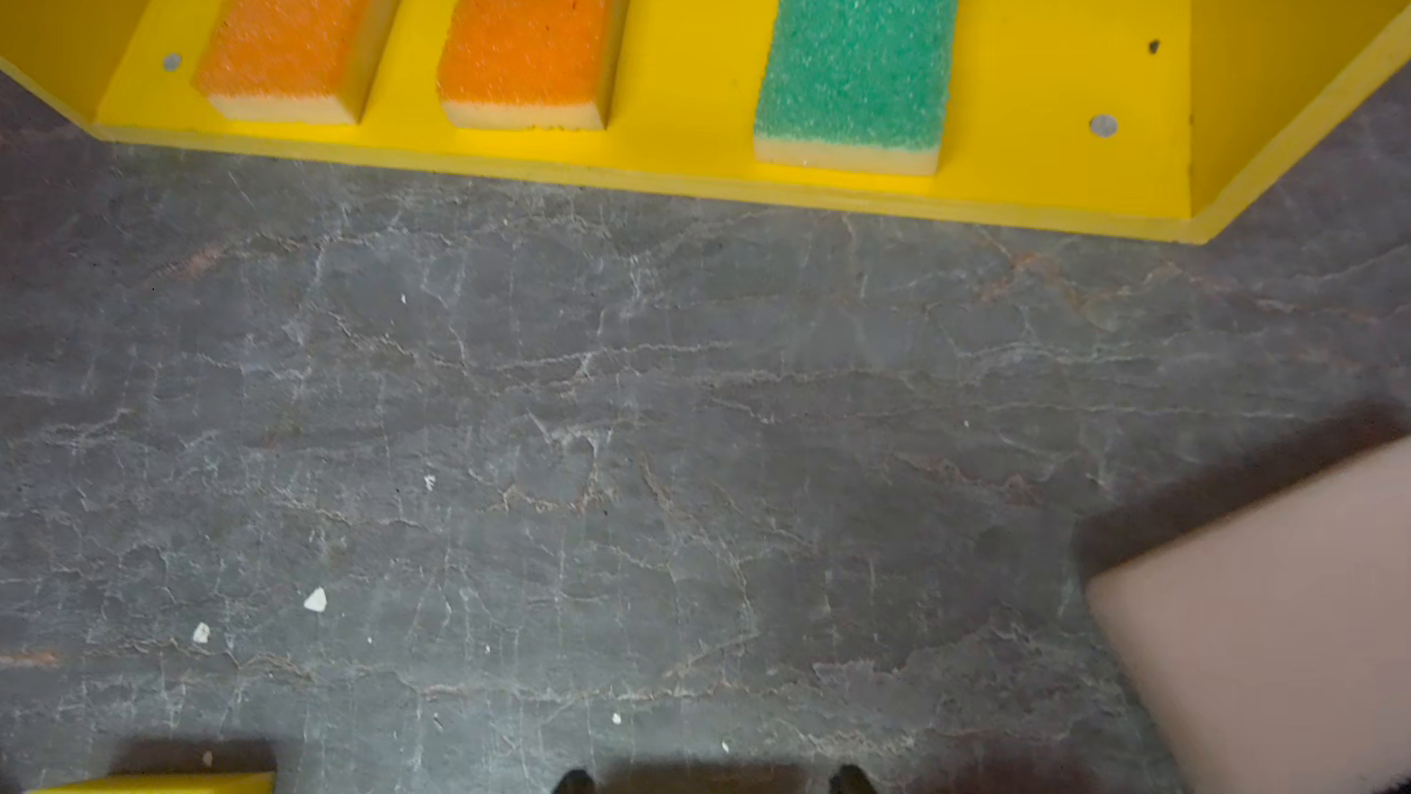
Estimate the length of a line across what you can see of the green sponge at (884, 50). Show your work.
Actual span: about 6.5 cm
Endpoints: (773, 37), (950, 58)
Span in the image = sqrt((950 - 773)^2 + (58 - 37)^2) = 178 px
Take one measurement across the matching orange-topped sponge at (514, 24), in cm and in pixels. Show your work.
Actual span: about 7.2 cm
Endpoints: (453, 13), (619, 43)
Span in the image = sqrt((619 - 453)^2 + (43 - 13)^2) = 169 px
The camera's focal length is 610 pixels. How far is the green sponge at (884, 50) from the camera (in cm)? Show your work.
Depth = focal length * actual span / span in the image = 610 * 6.5 / 178 = 22.3 cm
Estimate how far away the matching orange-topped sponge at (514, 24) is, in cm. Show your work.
Depth = focal length * actual span / span in the image = 610 * 7.2 / 169 = 26.0 cm
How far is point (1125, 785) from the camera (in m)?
0.186
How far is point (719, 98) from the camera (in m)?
0.253
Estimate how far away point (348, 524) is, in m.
0.241
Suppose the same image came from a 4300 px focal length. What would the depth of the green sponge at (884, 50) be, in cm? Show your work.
Depth = focal length * actual span / span in the image = 4300 * 6.5 / 178 = 157.0 cm
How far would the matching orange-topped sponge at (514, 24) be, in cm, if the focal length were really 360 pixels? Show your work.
Depth = focal length * actual span / span in the image = 360 * 7.2 / 169 = 15.3 cm
